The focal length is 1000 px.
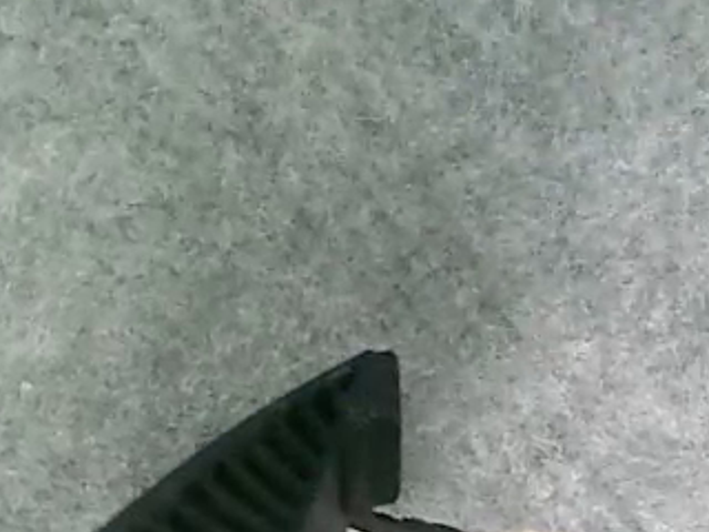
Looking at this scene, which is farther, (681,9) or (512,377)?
(512,377)

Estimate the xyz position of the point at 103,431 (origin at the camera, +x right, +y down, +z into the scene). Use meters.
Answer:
(-0.052, 0.034, 0.217)

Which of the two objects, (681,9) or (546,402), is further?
(546,402)

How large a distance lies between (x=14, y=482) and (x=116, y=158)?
0.250ft

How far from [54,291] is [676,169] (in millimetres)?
124

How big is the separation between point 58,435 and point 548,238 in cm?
11.0

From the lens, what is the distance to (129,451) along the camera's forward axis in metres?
0.218

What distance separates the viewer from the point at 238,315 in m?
0.204

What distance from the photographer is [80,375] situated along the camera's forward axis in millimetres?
213

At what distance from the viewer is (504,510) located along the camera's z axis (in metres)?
0.214

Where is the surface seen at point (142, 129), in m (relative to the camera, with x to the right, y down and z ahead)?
(-0.040, -0.026, 0.193)

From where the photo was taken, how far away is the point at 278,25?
183mm

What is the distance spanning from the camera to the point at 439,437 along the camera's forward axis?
0.210 meters

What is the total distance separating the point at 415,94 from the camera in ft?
0.606

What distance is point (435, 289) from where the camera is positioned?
7.81 inches

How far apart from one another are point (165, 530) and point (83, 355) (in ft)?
0.389

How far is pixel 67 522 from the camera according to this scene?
22.5 cm

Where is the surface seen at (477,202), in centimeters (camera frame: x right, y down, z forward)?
(2.4, -1.2, 19.1)

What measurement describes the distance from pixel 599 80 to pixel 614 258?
3.5cm

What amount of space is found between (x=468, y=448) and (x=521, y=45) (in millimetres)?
85
